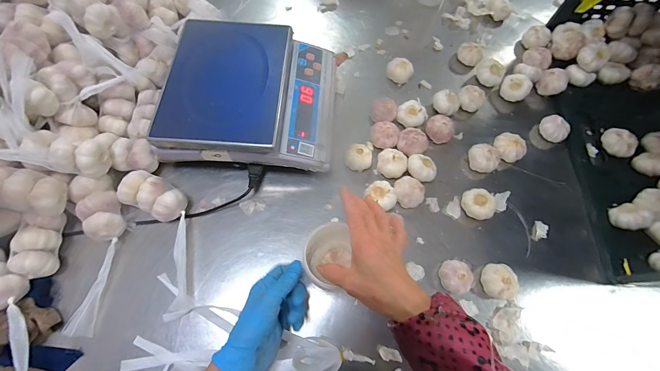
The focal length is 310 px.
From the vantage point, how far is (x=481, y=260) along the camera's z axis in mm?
561

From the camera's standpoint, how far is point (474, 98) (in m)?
0.657

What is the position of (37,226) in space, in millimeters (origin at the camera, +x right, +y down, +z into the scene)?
(-469, 67, 494)

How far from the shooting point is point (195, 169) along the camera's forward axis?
599mm

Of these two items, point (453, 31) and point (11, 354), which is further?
point (453, 31)

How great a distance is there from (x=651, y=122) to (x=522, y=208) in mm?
433

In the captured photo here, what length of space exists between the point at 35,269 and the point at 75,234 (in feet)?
0.292

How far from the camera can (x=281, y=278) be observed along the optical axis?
399mm

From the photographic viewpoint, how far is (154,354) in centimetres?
47.3

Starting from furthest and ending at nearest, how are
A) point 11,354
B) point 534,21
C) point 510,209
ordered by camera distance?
point 534,21 > point 510,209 > point 11,354

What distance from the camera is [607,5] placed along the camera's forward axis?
0.706m

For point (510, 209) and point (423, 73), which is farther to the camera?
point (423, 73)

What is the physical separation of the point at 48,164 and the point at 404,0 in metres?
0.828

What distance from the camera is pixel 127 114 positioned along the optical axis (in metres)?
0.584

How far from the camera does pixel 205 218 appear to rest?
56.1 cm

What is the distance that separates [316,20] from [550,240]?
711 millimetres

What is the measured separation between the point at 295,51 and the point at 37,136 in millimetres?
453

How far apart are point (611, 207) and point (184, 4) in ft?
3.262

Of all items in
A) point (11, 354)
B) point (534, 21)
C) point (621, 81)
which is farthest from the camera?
point (534, 21)

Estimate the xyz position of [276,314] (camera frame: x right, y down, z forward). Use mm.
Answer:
(-66, 157, 376)

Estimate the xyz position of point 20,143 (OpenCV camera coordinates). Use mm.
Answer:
(-471, -64, 468)

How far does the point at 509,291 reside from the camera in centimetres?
50.8
